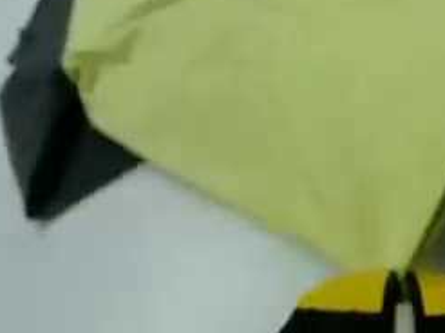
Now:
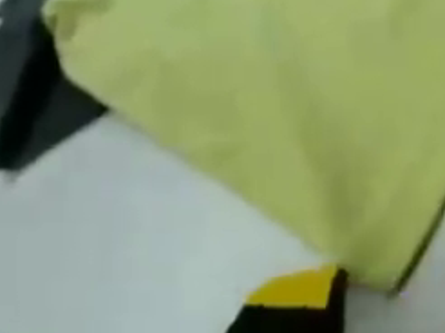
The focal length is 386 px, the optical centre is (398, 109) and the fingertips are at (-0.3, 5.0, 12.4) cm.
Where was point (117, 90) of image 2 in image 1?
[145, 138]
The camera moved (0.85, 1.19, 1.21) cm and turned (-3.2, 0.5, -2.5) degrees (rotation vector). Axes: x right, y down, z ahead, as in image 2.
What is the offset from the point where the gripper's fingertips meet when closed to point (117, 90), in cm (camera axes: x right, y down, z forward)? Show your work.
Same point in image 1: (145, 138)
Lens distortion: too large to triangulate
Depth ~ 15.9 cm
Right of the camera ~ -14.4 cm
Down from the camera ~ -1.0 cm
Offset = (right, down, depth) - fingertips = (-14.4, -1.0, 15.9) - (-0.3, 5.0, 12.4) = (-14.1, -6.0, 3.5) cm
Between the fingers? no
